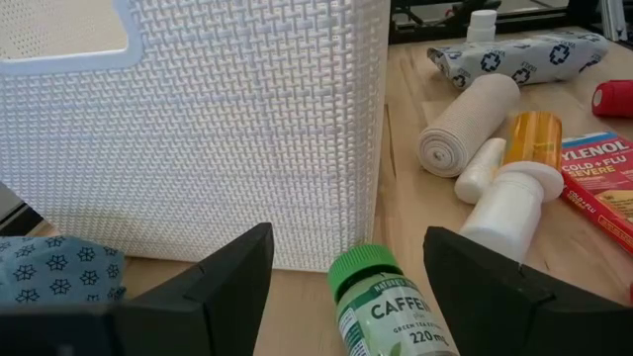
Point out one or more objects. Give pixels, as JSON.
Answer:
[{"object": "green bottle", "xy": [385, 301]}]

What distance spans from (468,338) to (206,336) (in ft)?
0.209

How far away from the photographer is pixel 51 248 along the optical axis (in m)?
0.181

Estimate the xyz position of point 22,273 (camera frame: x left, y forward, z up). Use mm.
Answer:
(164, 175, -51)

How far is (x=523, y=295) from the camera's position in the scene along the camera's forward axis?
6.1 cm

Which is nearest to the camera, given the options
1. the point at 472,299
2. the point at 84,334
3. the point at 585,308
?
the point at 84,334

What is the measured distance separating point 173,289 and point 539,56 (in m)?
0.517

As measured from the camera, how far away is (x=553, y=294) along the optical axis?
0.061m

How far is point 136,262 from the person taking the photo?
0.255 meters

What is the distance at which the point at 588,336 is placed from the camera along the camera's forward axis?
48mm

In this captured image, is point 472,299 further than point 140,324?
Yes

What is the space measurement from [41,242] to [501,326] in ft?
0.766

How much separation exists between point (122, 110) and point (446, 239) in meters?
0.159

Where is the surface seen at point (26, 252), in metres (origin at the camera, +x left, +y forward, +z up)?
(0.169, 0.183, -0.041)

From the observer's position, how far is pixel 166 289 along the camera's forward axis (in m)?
0.063

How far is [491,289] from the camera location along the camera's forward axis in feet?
0.232

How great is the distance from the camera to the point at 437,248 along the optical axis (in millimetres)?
95

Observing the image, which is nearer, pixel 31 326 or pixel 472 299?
pixel 31 326
